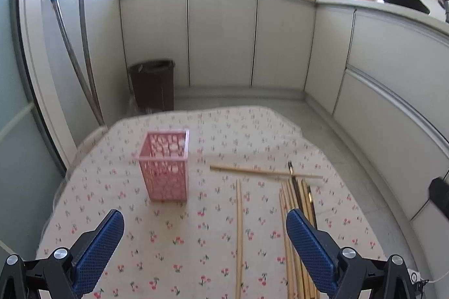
How broad is the pink basket (centimeters)? Roughly is fine. Number only. 7
Find the distance between the pink basket and the camera. Use centimeters. Roughly is fine. Number only. 30
between the dark bin and the cherry-print cloth which is further from camera dark bin
How much does the pink basket measure along its longest side (centimeters)? Roughly is fine. Number only. 12
